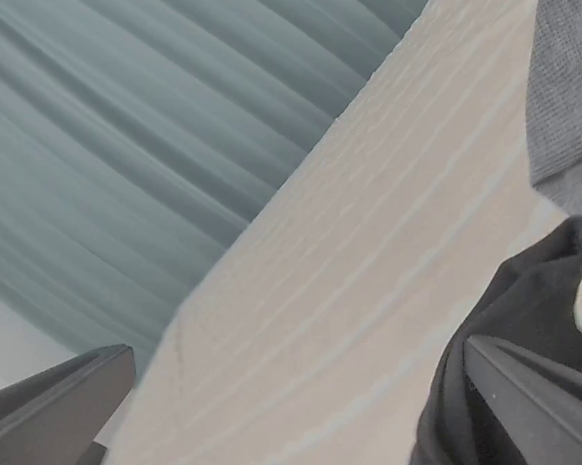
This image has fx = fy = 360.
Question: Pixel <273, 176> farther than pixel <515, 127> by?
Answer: approx. 116 cm

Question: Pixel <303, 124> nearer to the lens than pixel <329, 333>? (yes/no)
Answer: no

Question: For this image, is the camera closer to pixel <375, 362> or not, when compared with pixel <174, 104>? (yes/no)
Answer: yes

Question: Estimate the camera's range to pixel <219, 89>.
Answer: approx. 127 cm

